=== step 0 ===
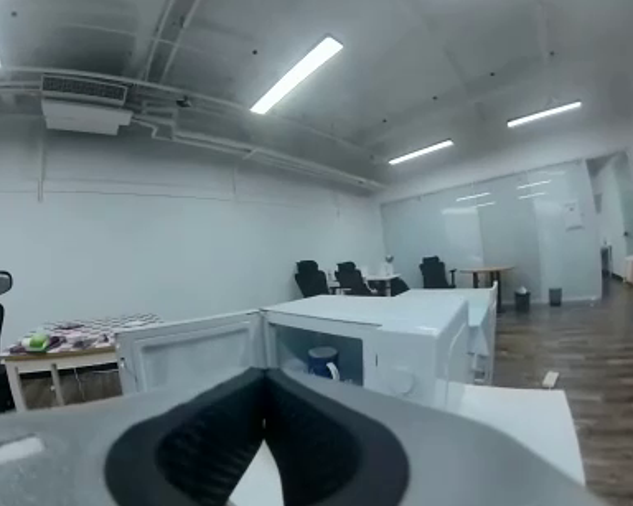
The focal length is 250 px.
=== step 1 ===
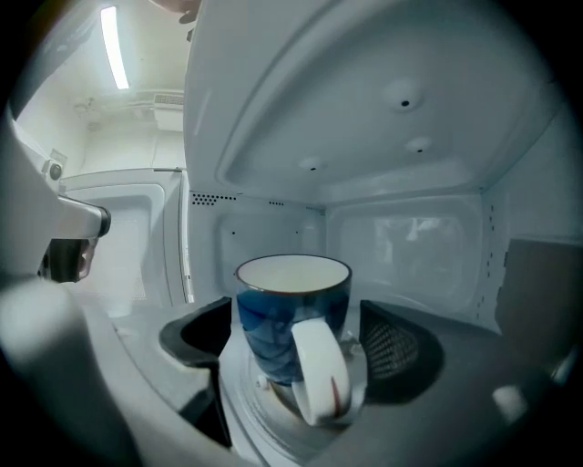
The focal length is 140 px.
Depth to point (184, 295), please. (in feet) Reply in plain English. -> Estimated at 0.5 ft.
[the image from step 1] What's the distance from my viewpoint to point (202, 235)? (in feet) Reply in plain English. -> Around 0.6 ft.
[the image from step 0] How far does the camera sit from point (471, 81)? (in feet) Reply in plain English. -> The camera is 11.9 ft from point (471, 81).
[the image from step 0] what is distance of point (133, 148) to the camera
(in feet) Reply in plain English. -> Close to 8.7 ft.
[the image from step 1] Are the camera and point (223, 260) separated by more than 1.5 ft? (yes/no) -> No
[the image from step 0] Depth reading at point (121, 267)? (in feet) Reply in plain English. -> 8.3 ft, roughly.
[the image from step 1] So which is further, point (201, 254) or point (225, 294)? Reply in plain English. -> Point (225, 294).
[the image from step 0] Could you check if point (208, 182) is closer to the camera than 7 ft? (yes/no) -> No
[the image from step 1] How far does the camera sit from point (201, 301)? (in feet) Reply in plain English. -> Estimated at 0.6 ft.
